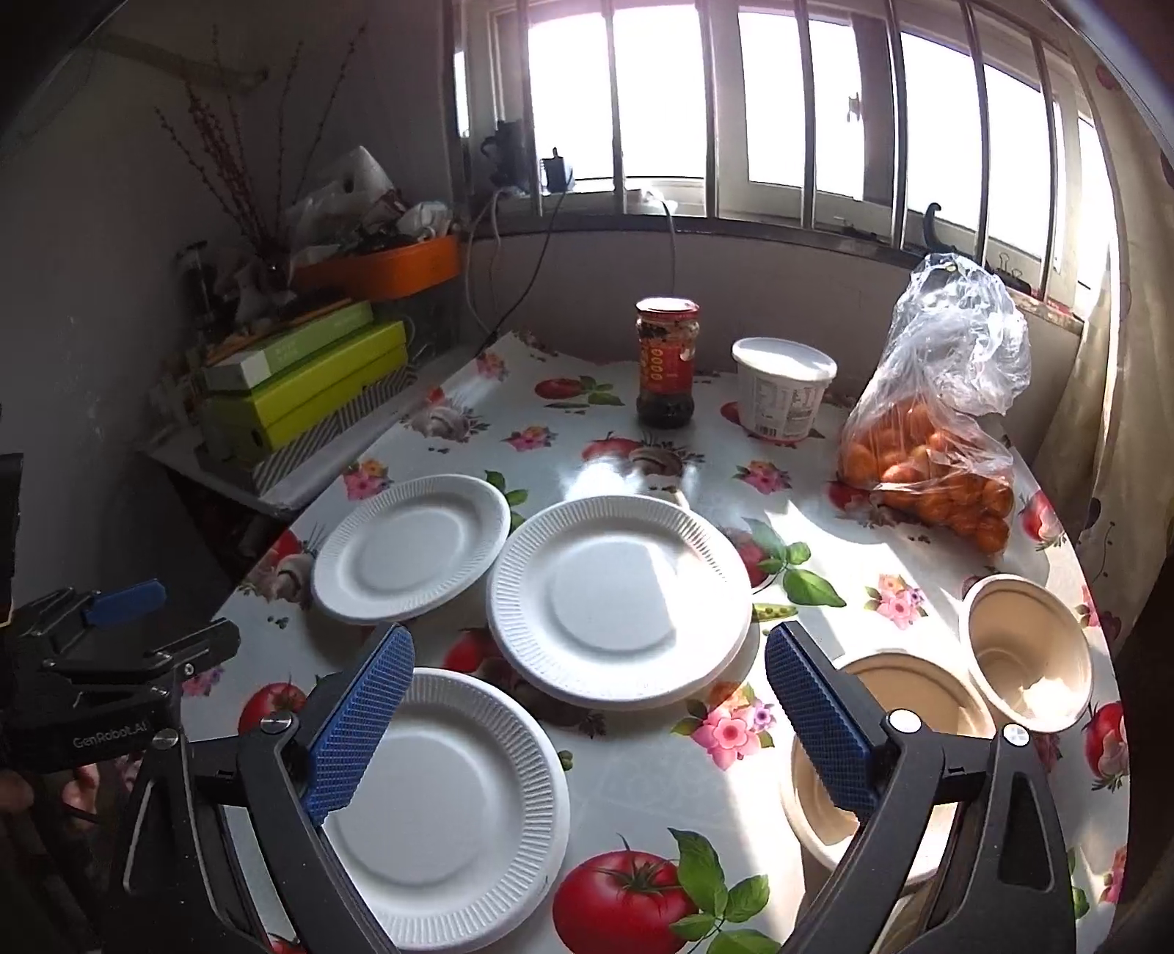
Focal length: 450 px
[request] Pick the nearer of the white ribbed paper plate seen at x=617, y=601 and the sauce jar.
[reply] The white ribbed paper plate.
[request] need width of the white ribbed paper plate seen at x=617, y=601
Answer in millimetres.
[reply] 173 mm.
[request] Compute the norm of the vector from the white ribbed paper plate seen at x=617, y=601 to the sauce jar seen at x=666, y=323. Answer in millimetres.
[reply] 279 mm.
